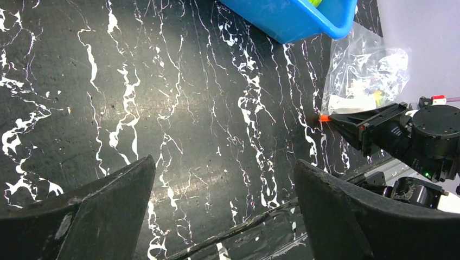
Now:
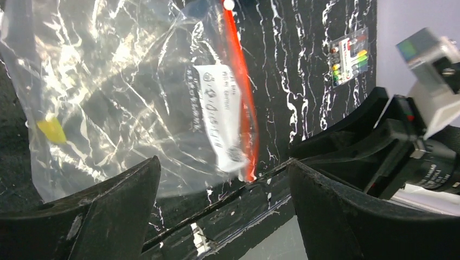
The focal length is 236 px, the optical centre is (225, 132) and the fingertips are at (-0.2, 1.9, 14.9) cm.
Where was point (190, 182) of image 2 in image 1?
[216, 201]
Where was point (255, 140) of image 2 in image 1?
[276, 167]
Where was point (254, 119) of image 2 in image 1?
[274, 149]
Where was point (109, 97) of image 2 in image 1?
[155, 122]
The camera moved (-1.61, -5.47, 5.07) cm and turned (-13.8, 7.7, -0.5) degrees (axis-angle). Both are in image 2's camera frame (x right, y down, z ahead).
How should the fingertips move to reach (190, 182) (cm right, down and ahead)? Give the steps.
Match in image 1: (216, 201)
Lens distortion: small
Corrected for the turn = (216, 201) rotated by (13.8, -7.7, 0.5) degrees = (184, 143)
Shift in y = 143 − 182 = -39 px
Pixels from centre = 143 − 132 = 11 px
Depth = (focal length × move down − pixels from centre × move ahead) ÷ shift = (236 × (-5.47) − 11 × 5.07) ÷ (-39) = (-1290.92 − 55.77) ÷ (-39) = -1346.69 ÷ (-39) = 34.5 cm
Right of the camera = (x − centre x) × depth ÷ focal length = (190 − 225) × 34.5 ÷ 236 = -5.1 cm
Down from the camera = (y − centre y) × depth ÷ focal length = (182 − 132) × 34.5 ÷ 236 = 7.3 cm
From the fingertips = (right, down, depth) − fingertips = (-5.1, 7.3, 34.5) − (-0.2, 1.9, 14.9) = (-4.9, 5.4, 19.6) cm
Would the fingertips close on that exact spot? no
